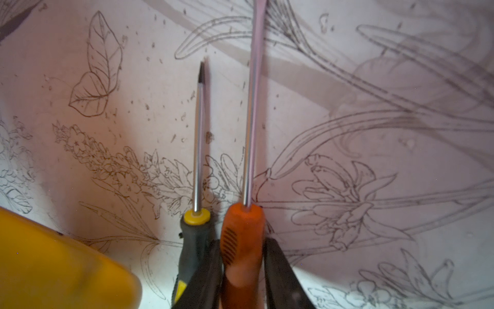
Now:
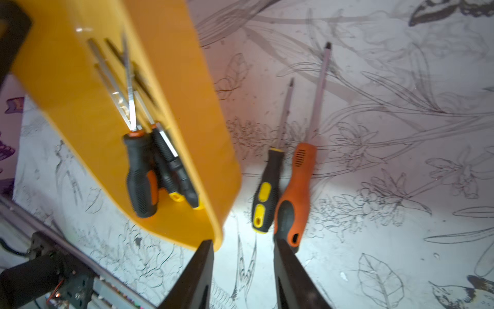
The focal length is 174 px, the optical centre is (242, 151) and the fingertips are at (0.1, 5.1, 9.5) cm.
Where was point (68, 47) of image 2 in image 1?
out of view
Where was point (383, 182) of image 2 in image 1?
[403, 274]
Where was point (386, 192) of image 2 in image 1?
[408, 290]
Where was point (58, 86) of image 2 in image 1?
out of view
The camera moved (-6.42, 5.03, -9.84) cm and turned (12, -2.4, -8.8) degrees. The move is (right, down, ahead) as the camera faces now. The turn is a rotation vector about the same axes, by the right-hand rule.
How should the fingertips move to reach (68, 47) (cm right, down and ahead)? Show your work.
Match in image 1: out of view, so can't triangulate
Estimated depth: about 16.9 cm
Right of the camera: about -17.0 cm
Down from the camera: about -9.5 cm
From the fingertips = (right, down, depth) - fingertips = (-17.0, -9.5, 16.9) - (0.1, 5.1, 9.5) = (-17.1, -14.6, 7.4) cm
Is that point where the fingertips would close? no
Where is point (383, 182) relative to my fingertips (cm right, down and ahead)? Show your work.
Match in image 1: (403, 274)
Lens distortion: small
Corrected for the turn = (403, 274) rotated by (-12, 2.4, 8.8) degrees = (427, 381)
Disparity in y = 381 - 182 = 199 px
Pixels from centre = 381 - 151 = 230 px
Depth = (focal length * move down - pixels from centre * move ahead) / disparity = (174 * 5.03 - 230 * (-9.84)) / 199 = (875.22 - (-2263.2)) / 199 = 3138.42 / 199 = 15.8 cm
Right of the camera = (x - centre x) * depth / focal length = (383 - 242) * 15.8 / 174 = 12.8 cm
Down from the camera = (y - centre y) * depth / focal length = (182 - 151) * 15.8 / 174 = 2.8 cm
From the fingertips = (right, down, depth) - fingertips = (12.8, 2.8, 15.8) - (0.1, 5.1, 9.5) = (12.7, -2.3, 6.3) cm
Is that point where the fingertips would close? no
